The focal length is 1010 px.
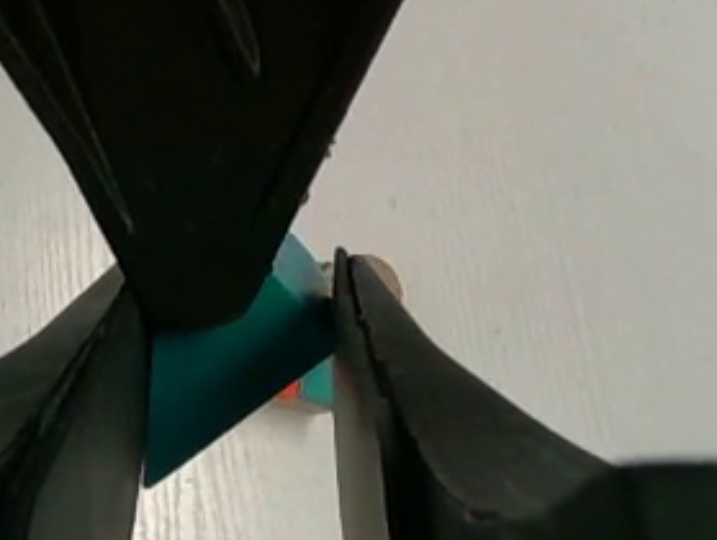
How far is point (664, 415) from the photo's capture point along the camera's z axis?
469 mm

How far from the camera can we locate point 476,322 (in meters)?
0.439

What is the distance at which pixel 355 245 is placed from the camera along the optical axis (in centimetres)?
42.2

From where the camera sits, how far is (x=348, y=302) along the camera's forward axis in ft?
0.419

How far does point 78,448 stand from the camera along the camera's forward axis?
0.096 m

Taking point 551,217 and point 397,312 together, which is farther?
point 551,217

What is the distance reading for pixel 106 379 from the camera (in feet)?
0.357

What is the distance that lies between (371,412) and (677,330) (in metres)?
0.415

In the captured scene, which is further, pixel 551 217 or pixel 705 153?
pixel 705 153

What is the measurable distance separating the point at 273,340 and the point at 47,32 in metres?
0.051

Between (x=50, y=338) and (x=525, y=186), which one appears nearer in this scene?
(x=50, y=338)

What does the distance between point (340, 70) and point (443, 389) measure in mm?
35

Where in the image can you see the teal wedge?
(217,392)

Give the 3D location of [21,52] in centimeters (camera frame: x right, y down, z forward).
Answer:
(-3.6, -2.3, 10.3)

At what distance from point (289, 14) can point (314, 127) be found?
0.014 meters

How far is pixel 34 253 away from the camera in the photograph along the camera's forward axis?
36.3cm

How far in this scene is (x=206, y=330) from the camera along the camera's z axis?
0.427 feet

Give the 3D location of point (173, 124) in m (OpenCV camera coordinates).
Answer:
(-0.021, -0.016, 0.111)
